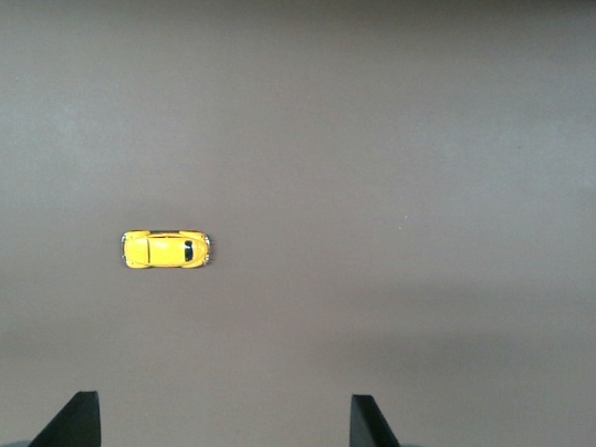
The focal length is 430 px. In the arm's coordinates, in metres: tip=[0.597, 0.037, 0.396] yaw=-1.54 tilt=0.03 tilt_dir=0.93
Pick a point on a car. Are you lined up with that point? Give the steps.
Car: pixel (184, 249)
Going straight down, the gripper lands at: (254, 265)
Gap right in the picture ≈ -0.084 m
Gap up in the picture ≈ 0.025 m
Picture right, in the arm's axes = (cos(yaw), sin(yaw)) = (cos(-1.54), sin(-1.54)) = (0.031, -1.000)
Picture up, in the arm's axes = (-sin(yaw), cos(yaw)) = (1.000, 0.031)
Move = gap right × picture right + gap up × picture up = -0.084 × (0.031, -1.000) + 0.025 × (1.000, 0.031) = (0.022, 0.085) m
Target = tip + move = (0.597, 0.037) + (0.022, 0.085) = (0.619, 0.122) m
Distance to move = √(0.022² + 0.085²) = 0.088 m
Lined up (within 0.02 m)? 0.088 ≥ 0.02, so no
